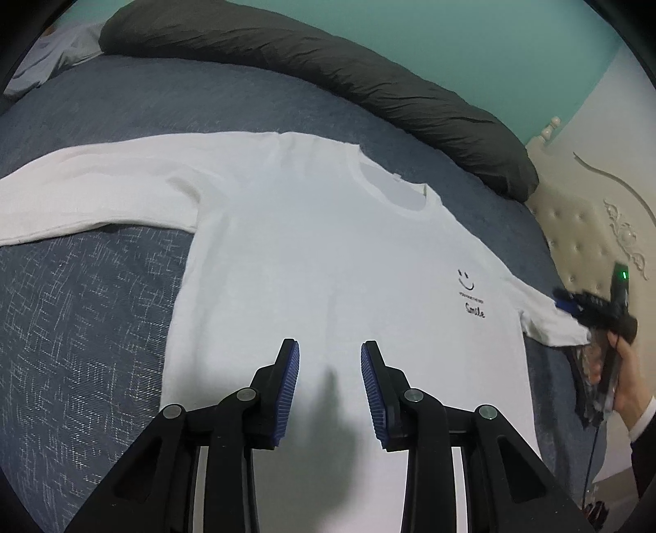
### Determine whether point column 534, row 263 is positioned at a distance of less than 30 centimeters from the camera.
No

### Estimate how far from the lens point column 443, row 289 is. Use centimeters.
Point column 443, row 289 sits about 29.2 centimeters away.

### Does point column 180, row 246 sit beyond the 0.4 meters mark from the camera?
No

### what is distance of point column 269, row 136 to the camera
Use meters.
I'd estimate 0.294 meters.

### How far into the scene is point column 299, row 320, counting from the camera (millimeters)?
That's 192 millimeters.

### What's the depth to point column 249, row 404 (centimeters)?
Around 7.3 centimeters.

